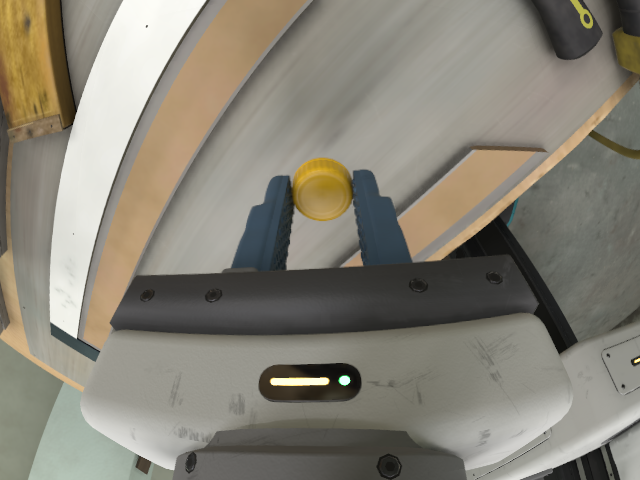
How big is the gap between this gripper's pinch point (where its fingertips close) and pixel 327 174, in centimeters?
1.8

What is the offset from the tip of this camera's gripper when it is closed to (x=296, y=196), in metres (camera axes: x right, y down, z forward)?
(-0.013, 0.005, -0.010)

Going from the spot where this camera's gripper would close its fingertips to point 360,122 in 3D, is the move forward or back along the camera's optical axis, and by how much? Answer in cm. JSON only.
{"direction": "forward", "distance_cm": 3.7}

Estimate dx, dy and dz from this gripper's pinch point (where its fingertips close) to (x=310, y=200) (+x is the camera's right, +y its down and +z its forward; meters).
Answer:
(-0.006, 0.007, -0.008)

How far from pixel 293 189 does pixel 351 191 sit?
0.093 ft

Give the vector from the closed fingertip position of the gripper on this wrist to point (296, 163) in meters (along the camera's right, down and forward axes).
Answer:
(-0.018, -0.028, 0.057)

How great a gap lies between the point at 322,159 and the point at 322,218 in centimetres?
3.0

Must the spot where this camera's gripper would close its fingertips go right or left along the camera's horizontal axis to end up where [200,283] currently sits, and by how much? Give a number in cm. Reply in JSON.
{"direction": "left", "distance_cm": 3.3}

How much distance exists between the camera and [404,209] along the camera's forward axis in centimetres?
23.2

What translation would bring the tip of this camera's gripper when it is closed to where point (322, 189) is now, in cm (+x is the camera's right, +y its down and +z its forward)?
(0.0, 0.2, -1.2)

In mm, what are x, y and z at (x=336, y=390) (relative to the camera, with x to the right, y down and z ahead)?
(3, 27, 51)

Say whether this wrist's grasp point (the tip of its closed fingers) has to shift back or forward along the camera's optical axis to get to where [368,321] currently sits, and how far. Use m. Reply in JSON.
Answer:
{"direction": "back", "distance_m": 0.097}

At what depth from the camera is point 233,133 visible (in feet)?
0.668

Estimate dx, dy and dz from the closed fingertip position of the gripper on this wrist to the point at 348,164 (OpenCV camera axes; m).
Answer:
(0.019, -0.027, 0.057)

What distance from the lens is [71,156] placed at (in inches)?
7.66

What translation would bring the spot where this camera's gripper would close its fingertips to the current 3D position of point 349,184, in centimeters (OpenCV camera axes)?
(1.3, 0.0, -1.3)

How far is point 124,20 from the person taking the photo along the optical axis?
0.137m

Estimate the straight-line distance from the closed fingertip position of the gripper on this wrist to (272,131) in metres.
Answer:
0.072

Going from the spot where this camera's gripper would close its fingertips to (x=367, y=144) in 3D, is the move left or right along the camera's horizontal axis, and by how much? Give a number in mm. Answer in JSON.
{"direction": "right", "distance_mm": 32}

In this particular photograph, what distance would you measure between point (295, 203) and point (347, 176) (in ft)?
0.096
